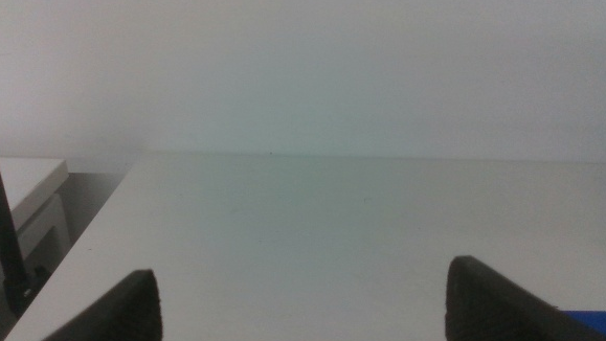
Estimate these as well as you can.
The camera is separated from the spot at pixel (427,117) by 62.4 centimetres.
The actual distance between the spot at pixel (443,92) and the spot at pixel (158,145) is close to 38.6 centimetres.
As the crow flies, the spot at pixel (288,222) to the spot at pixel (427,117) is 25.2 centimetres.
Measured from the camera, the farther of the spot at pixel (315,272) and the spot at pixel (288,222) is the spot at pixel (288,222).
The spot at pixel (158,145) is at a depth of 65.2 centimetres.
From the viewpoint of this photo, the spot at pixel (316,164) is 63.7 centimetres away.
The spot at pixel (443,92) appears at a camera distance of 60.9 centimetres.
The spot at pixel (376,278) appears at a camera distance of 41.3 centimetres.
